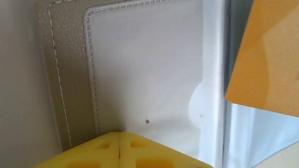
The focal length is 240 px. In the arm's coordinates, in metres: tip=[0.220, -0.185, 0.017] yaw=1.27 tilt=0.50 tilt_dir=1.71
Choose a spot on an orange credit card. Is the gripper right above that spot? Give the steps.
Orange credit card: pixel (278, 24)
Spot straight below the gripper: (118, 142)
Gap right in the image: about 0.044 m
Gap up in the image: about 0.046 m
Image right, in the arm's axes = (cos(yaw), sin(yaw)) = (cos(1.27), sin(1.27)) = (0.296, 0.955)
Image up, in the arm's axes = (-sin(yaw), cos(yaw)) = (-0.955, 0.296)
Move = gap right * image right + gap up * image up = 0.044 * (0.296, 0.955) + 0.046 * (-0.955, 0.296) = (-0.031, 0.056) m
Target = tip + move = (0.220, -0.185) + (-0.031, 0.056) = (0.189, -0.129) m
Length of the move = sqrt((-0.031)^2 + 0.056^2) = 0.064 m
Lined up (within 0.02 m)? 0.064 >= 0.02, so no
